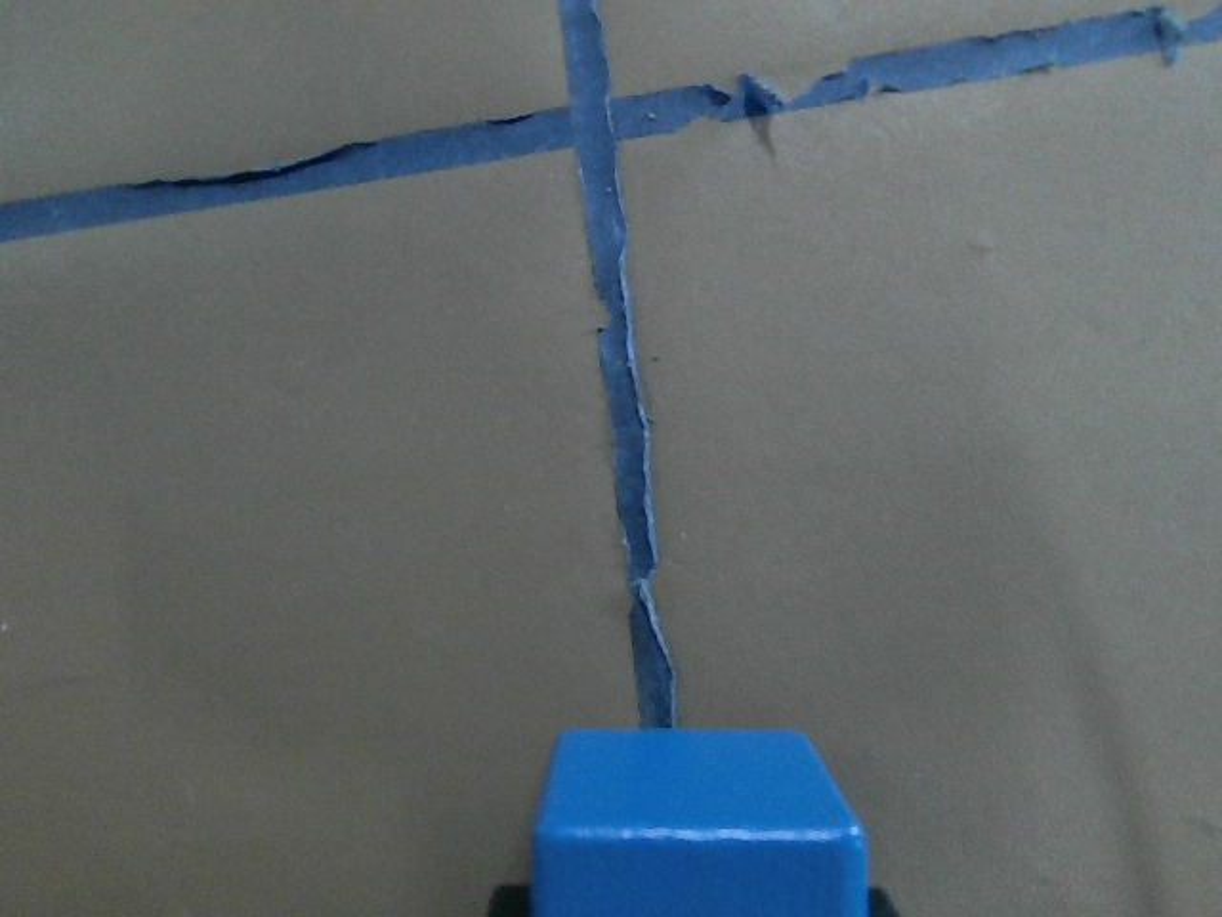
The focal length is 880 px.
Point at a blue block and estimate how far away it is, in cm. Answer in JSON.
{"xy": [663, 822], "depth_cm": 12.1}
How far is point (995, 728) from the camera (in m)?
0.183
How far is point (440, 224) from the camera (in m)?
0.205
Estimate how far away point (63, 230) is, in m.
0.217
